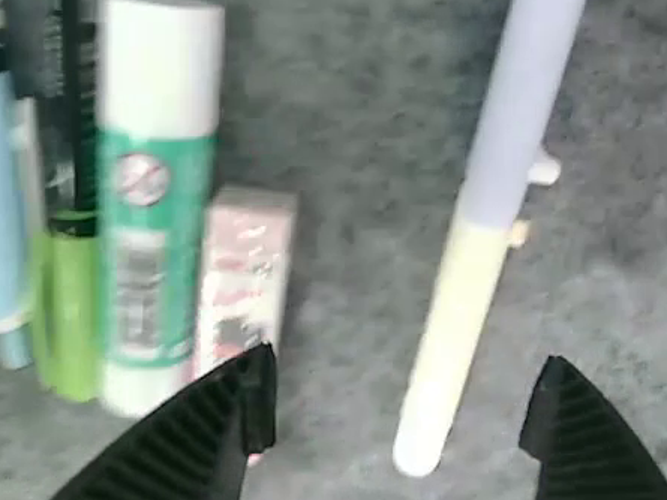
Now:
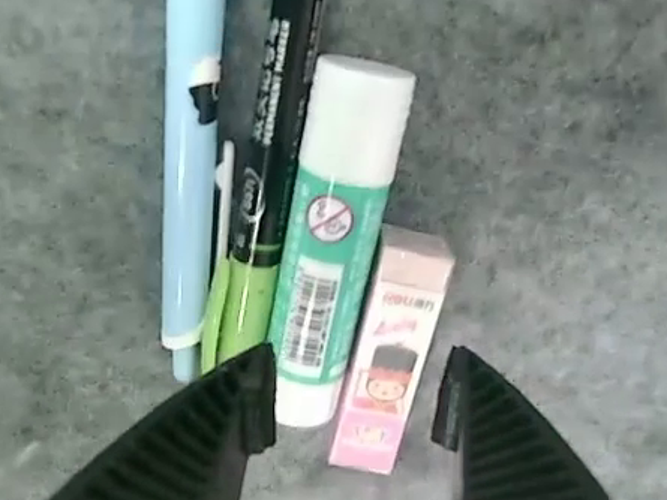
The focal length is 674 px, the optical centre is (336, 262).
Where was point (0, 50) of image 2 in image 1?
out of view
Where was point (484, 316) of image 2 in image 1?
[348, 284]
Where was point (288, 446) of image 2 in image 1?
hidden
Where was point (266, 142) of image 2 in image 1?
[58, 95]
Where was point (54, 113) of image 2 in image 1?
out of view
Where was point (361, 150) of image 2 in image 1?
[151, 93]
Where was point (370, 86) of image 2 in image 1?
[148, 15]
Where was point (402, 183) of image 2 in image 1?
[235, 136]
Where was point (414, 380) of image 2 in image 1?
hidden
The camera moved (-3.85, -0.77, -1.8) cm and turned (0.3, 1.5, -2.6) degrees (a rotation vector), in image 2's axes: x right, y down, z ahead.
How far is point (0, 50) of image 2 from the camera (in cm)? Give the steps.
In image 1: out of view, so can't triangulate
Estimated depth ~ 14.2 cm
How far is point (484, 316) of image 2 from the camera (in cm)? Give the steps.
In image 1: (348, 284)
Lens distortion: small
Corrected for the turn = (348, 284) rotated by (-0.3, -1.5, 2.6) degrees = (329, 288)
Shift in x = 329 - 484 = -155 px
Pixels from centre = 329 - 336 = -7 px
Depth = (focal length * move right - pixels from centre * move ahead) / shift = (674 * (-3.85) - (-7) * (-1.8)) / (-155) = (-2594.9 - 12.6) / (-155) = -2607.5 / (-155) = 16.8 cm
